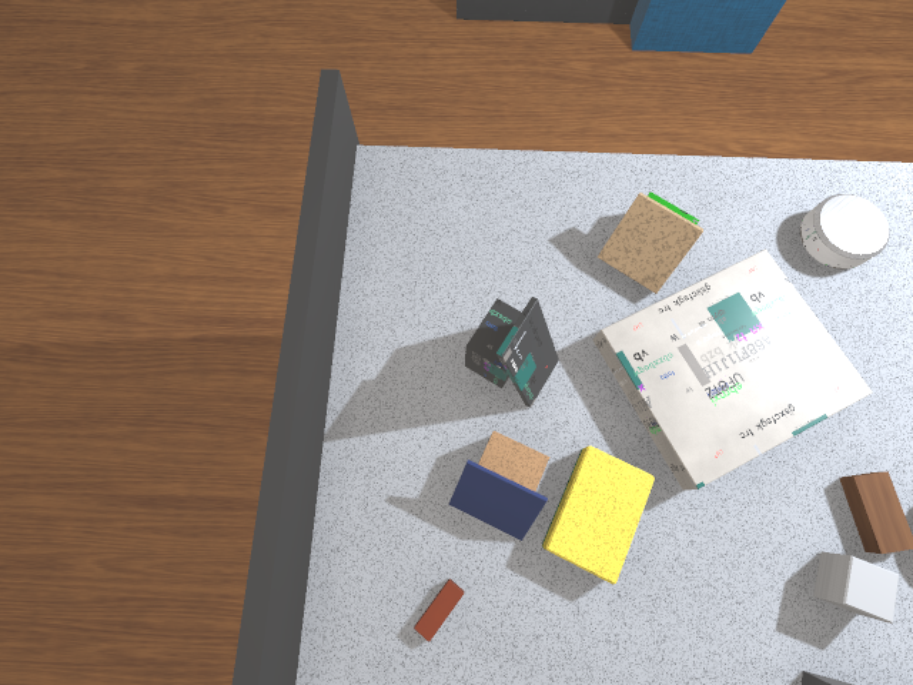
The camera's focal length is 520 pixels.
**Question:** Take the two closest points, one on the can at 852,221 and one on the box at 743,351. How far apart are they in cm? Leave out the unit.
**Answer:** 6.9

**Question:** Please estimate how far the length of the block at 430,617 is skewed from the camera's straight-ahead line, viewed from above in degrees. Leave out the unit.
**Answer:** 39

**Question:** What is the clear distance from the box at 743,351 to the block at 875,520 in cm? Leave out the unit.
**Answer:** 6.2

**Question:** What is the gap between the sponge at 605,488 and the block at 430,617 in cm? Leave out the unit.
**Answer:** 8.9

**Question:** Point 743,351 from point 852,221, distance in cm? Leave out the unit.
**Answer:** 21.7

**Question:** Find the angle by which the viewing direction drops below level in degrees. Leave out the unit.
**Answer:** 73

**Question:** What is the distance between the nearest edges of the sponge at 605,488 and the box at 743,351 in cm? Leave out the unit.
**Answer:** 2.9

